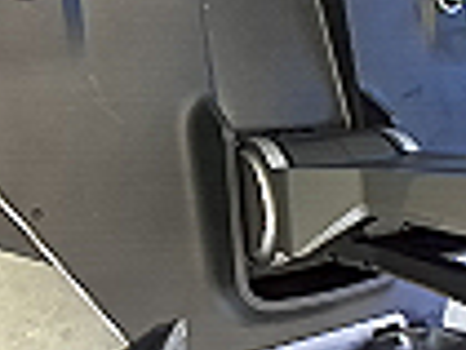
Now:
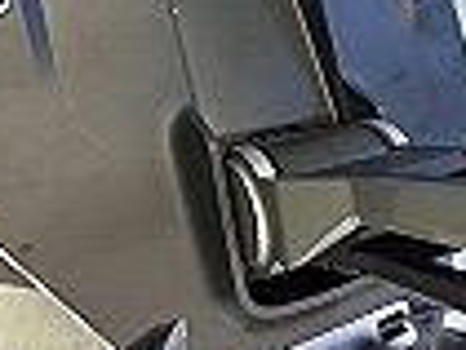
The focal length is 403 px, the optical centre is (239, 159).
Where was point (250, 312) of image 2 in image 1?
[249, 303]
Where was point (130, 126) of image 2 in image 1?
[151, 108]
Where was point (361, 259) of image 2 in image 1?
[365, 250]
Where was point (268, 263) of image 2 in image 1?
[271, 253]
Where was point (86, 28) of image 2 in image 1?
[119, 12]
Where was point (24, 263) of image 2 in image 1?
[36, 229]
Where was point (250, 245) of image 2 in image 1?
[255, 234]
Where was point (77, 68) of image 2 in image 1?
[106, 48]
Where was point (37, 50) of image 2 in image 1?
[70, 27]
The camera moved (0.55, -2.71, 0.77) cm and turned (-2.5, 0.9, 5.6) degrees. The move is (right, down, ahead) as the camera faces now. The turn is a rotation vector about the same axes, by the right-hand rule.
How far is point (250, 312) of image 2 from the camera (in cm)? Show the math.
In image 1: (249, 303)
Lens distortion: small
Corrected for the turn = (249, 303) rotated by (2.5, -0.9, -5.6) degrees = (256, 282)
Disparity in y = 282 - 312 = -30 px
Pixels from centre = 282 - 159 = 123 px
Depth = (focal length * move down - pixels from centre * move ahead) / disparity = (403 * (-2.71) - 123 * 0.77) / (-30) = (-1092.13 - 94.71) / (-30) = -1186.84 / (-30) = 39.6 cm
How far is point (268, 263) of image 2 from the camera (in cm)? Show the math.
In image 1: (271, 253)
Lens distortion: small
Corrected for the turn = (271, 253) rotated by (2.5, -0.9, -5.6) degrees = (272, 231)
Disparity in y = 231 - 263 = -32 px
Pixels from centre = 231 - 159 = 72 px
Depth = (focal length * move down - pixels from centre * move ahead) / disparity = (403 * (-2.71) - 72 * 0.77) / (-32) = (-1092.13 - 55.44) / (-32) = -1147.57 / (-32) = 35.9 cm
